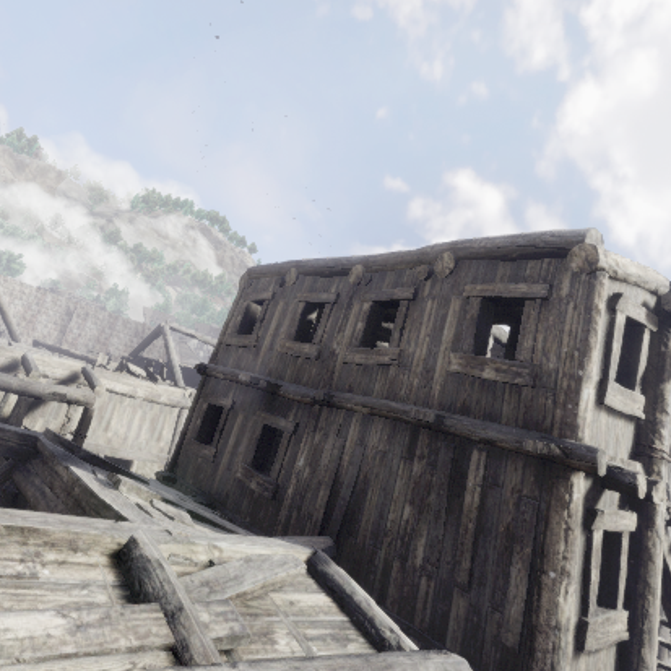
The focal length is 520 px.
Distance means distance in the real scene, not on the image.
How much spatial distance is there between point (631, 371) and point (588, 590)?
306cm

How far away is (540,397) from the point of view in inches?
278

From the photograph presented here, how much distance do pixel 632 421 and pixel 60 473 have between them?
315 inches

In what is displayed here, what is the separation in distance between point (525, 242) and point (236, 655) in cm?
641

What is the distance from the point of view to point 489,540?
6945mm

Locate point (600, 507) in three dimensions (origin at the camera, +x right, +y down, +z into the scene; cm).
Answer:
(332, 214, 717)

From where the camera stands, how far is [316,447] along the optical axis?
962 centimetres

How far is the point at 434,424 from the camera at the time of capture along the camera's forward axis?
791 centimetres

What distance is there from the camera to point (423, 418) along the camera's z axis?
25.5 ft

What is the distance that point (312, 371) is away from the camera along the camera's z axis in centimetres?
1053

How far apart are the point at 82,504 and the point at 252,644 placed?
2.85 meters

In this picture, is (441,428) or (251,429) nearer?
(441,428)

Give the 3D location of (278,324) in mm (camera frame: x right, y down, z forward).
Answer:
(-1349, -289, 11992)

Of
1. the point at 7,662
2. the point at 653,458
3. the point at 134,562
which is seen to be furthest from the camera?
the point at 653,458

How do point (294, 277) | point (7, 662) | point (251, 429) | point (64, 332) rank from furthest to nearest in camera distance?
1. point (64, 332)
2. point (294, 277)
3. point (251, 429)
4. point (7, 662)

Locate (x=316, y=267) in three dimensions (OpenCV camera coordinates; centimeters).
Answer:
(-47, -156, 1163)

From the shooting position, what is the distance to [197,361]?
79.2 metres

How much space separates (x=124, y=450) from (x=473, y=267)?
726 inches

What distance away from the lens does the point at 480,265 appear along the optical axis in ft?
27.6

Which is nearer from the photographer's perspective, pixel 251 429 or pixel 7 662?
pixel 7 662

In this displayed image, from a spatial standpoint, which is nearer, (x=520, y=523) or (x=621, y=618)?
(x=520, y=523)

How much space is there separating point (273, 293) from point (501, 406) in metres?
6.63

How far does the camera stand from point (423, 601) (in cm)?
730
